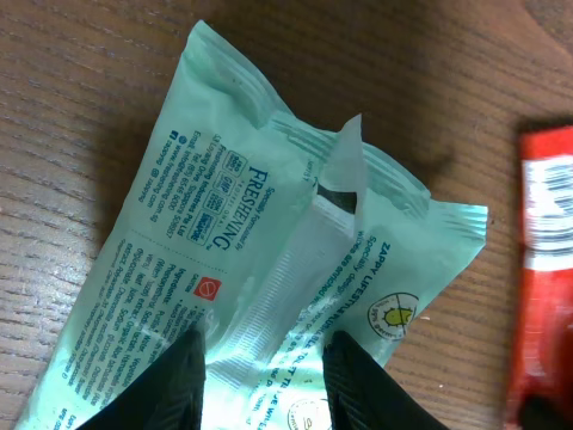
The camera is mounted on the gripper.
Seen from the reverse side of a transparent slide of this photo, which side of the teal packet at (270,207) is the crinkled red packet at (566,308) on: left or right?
left
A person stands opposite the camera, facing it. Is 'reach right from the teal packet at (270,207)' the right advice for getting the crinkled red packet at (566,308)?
no
